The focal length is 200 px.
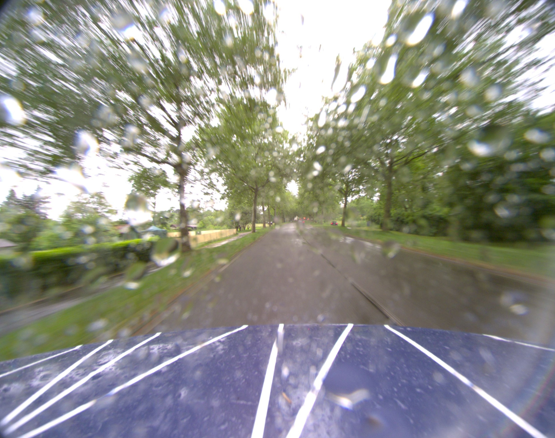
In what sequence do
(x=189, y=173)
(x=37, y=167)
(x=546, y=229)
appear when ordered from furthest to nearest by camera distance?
(x=546, y=229)
(x=189, y=173)
(x=37, y=167)

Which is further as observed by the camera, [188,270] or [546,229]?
[546,229]

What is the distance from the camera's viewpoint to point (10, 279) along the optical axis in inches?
319

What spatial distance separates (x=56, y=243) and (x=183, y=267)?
84.1 ft

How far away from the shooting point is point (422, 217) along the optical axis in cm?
2672

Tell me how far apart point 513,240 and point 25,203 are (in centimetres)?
7395

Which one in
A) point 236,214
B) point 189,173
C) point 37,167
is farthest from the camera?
point 236,214

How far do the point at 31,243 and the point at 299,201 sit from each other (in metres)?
57.1

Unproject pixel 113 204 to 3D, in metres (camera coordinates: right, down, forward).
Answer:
(-22.45, -1.99, 28.68)

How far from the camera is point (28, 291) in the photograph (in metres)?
8.70

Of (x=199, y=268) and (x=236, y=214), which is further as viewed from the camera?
(x=236, y=214)

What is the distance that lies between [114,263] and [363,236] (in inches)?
657

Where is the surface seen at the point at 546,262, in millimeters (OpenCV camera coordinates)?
(7642, 1246, 5627)

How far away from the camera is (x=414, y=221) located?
28454 millimetres

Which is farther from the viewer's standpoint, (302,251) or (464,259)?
(302,251)

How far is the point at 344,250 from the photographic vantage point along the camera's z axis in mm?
10223

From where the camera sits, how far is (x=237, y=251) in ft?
35.3

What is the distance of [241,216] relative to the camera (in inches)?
2179

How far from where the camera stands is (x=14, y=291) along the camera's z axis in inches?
327

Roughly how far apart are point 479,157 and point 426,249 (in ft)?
37.1

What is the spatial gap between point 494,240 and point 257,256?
68.5ft

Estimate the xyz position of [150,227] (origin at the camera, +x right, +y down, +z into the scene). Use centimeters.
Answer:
(-2168, 148, 3543)

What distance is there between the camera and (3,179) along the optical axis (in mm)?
9028
